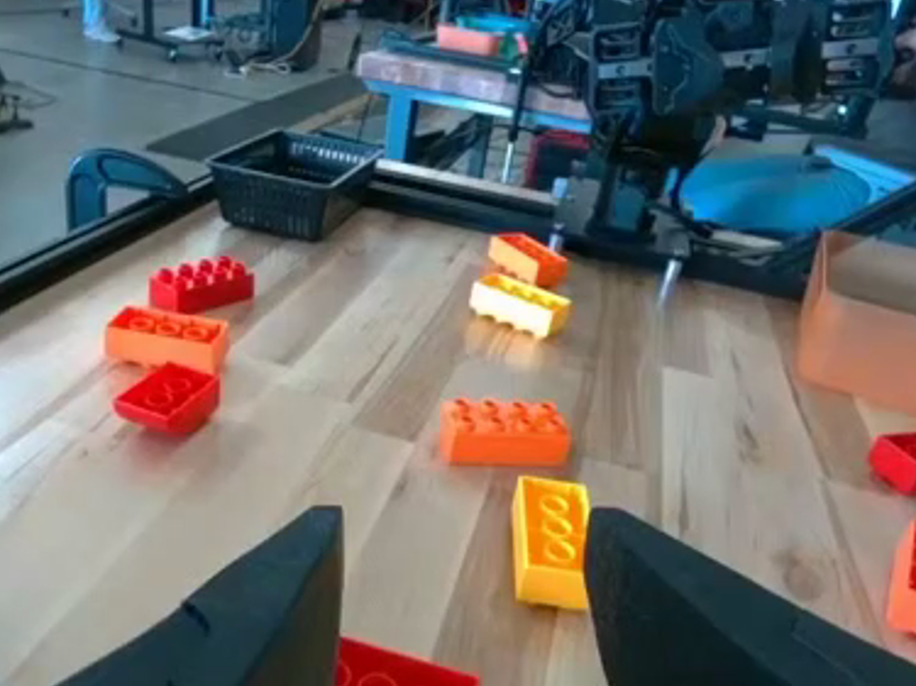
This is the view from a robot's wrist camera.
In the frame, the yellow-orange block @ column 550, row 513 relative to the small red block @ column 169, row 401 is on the right.
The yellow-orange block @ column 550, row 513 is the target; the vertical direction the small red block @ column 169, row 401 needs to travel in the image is down.
